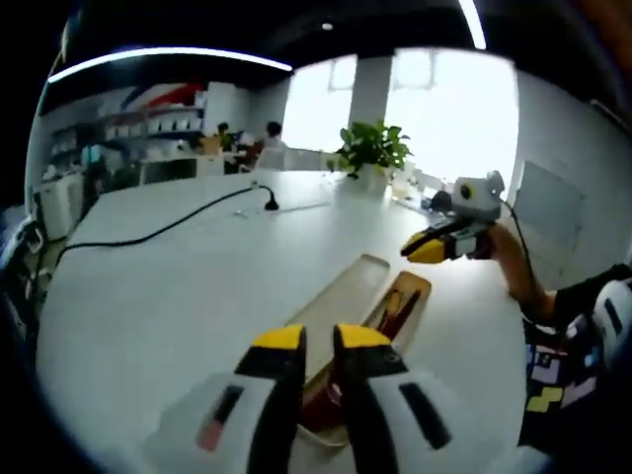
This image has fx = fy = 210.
<question>nearer the camera? the spot at pixel (298,151) or the spot at pixel (352,277)</question>
<answer>the spot at pixel (352,277)</answer>
<question>Find which of the spot at pixel (347,106) and the spot at pixel (451,292) lies farther from the camera.</question>
<answer>the spot at pixel (347,106)</answer>
<question>Please give distance of the spot at pixel (451,292) from the spot at pixel (352,277). (Unit: m)</question>
<answer>0.168 meters</answer>
